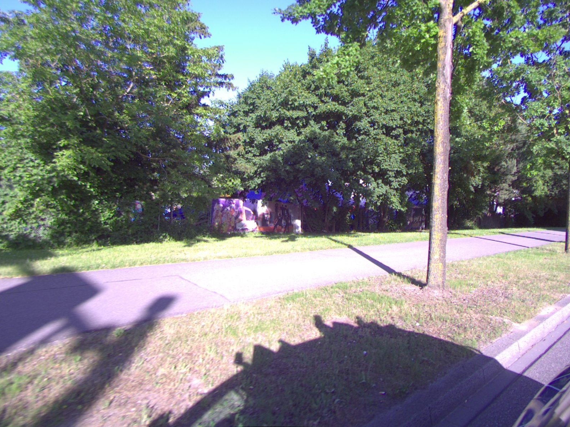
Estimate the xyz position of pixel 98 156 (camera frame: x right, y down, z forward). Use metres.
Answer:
(-5.79, -1.70, 10.73)

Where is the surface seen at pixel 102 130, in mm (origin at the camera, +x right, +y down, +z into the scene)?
(-6851, -3010, 12992)

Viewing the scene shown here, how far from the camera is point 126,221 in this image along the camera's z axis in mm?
13468

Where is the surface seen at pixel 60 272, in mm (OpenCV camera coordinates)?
(-3875, 988, 5985)

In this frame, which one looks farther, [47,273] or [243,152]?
[243,152]

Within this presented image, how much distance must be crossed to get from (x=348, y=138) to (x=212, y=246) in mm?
12822

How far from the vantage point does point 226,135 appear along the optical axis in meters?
15.2

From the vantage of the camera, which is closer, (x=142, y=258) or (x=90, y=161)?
(x=142, y=258)

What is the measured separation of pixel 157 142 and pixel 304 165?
749 cm

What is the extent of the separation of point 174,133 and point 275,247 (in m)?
7.33

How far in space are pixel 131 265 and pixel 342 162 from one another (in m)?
13.9

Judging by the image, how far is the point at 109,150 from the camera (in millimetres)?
11383

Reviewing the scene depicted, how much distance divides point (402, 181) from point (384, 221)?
895 cm

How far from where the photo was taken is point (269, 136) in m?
18.3

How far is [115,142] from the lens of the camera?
12093 mm

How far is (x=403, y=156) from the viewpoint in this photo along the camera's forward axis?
19.0 metres

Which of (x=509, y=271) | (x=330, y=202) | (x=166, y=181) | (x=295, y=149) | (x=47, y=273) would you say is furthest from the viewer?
(x=330, y=202)

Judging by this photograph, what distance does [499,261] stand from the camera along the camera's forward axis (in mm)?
9520

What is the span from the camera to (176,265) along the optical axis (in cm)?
710

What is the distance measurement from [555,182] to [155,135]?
44.9 metres

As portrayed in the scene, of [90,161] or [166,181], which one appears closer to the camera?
[90,161]

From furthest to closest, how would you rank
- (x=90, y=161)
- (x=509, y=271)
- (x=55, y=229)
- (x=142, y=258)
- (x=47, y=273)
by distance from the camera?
(x=55, y=229)
(x=90, y=161)
(x=509, y=271)
(x=142, y=258)
(x=47, y=273)

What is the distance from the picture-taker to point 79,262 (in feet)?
22.1
